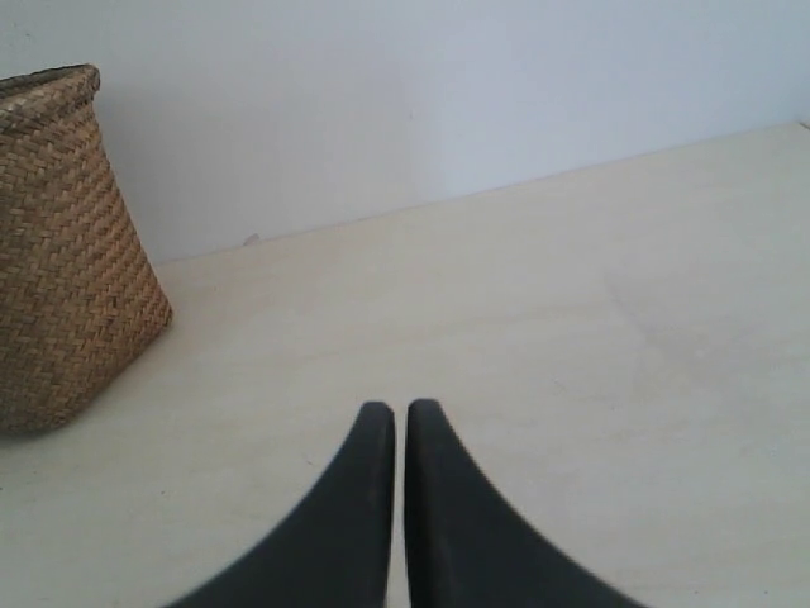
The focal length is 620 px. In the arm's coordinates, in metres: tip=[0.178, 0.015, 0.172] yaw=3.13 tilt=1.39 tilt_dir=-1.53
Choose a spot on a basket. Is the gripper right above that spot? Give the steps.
Basket: at (63, 253)
Spot straight below the gripper: below the picture
Offset right in the picture ≈ -0.278 m
Offset up in the picture ≈ 0.328 m
Picture right, in the arm's axes = (cos(yaw), sin(yaw)) = (cos(3.13), sin(3.13)) = (-1.000, 0.012)
Picture up, in the arm's axes = (-sin(yaw), cos(yaw)) = (-0.012, -1.000)
Move = offset right · picture right + offset up · picture up = -0.278 · (-1.000, 0.012) + 0.328 · (-0.012, -1.000) = (0.274, -0.331) m
Target = tip + move = (0.178, 0.015) + (0.274, -0.331) = (0.452, -0.316) m
Length of the move = √(0.274² + (-0.331)²) = 0.430 m
Lined up (within 0.02 m)? 0.430 ≥ 0.02, so no
